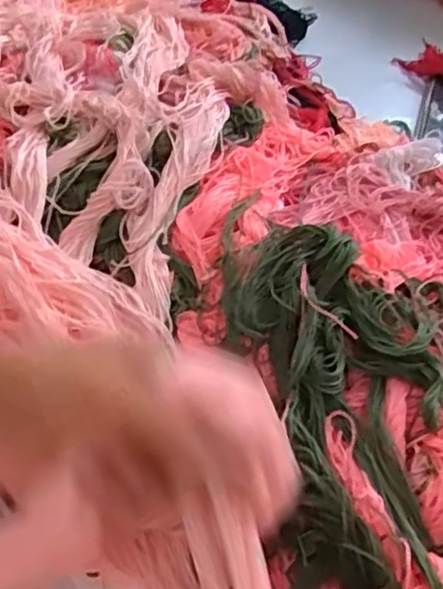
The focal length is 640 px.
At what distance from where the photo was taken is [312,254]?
1.217ft

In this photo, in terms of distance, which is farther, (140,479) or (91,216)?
(91,216)

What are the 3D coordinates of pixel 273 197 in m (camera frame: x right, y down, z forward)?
(0.036, -0.068, 0.449)

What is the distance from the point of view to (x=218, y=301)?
374mm

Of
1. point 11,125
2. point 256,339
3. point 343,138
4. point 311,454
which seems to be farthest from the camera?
point 343,138

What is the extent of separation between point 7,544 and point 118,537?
0.195ft

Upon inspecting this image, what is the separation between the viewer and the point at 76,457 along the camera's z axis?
271 millimetres

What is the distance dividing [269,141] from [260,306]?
0.608ft

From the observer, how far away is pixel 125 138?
428 millimetres

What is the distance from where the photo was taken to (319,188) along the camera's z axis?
0.460 metres

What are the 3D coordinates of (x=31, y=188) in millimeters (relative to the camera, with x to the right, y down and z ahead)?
(-120, -67, 407)

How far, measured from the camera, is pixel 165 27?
54.3 centimetres

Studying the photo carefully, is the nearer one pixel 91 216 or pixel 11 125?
pixel 91 216

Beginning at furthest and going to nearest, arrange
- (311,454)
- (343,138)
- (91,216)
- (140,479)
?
(343,138) → (91,216) → (311,454) → (140,479)

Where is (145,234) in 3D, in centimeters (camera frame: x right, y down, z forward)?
(-4.7, -3.7, 39.2)

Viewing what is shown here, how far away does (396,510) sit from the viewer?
11.71 inches

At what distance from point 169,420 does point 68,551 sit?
77 mm

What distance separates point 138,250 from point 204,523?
6.76 inches

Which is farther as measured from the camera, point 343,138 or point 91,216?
point 343,138

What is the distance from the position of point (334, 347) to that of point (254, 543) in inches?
4.72

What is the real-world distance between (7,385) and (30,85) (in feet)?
0.919

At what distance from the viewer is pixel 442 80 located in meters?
0.656

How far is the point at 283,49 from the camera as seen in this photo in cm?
64.1
